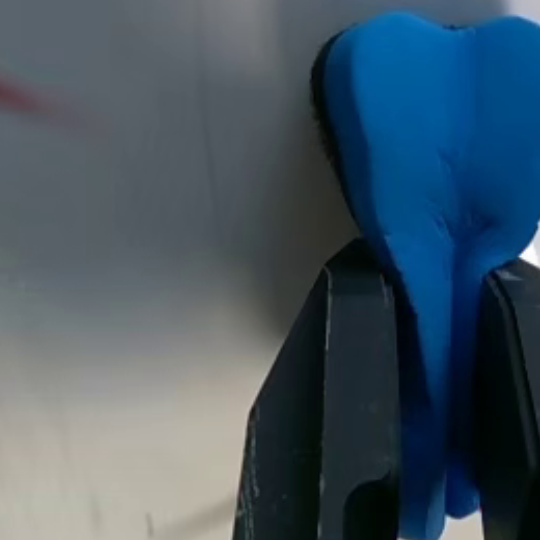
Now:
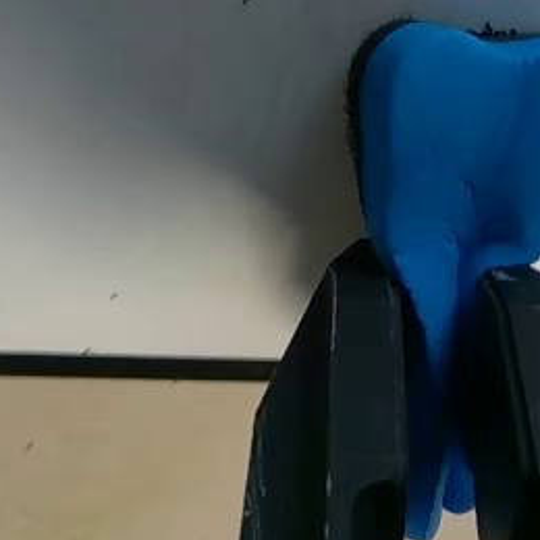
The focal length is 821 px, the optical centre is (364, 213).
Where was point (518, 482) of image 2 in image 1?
on the gripper
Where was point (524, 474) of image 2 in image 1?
on the gripper
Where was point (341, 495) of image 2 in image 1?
on the gripper
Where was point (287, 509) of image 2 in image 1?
on the gripper
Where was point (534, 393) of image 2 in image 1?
on the gripper
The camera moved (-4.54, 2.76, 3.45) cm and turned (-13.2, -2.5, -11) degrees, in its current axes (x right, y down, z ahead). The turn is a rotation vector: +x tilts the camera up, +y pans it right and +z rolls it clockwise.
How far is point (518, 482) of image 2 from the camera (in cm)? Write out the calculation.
In image 1: it moves with the camera, so can't triangulate
Estimated depth ~ 8.1 cm
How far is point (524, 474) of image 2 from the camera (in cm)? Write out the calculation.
In image 1: it moves with the camera, so can't triangulate
Estimated depth ~ 8.1 cm
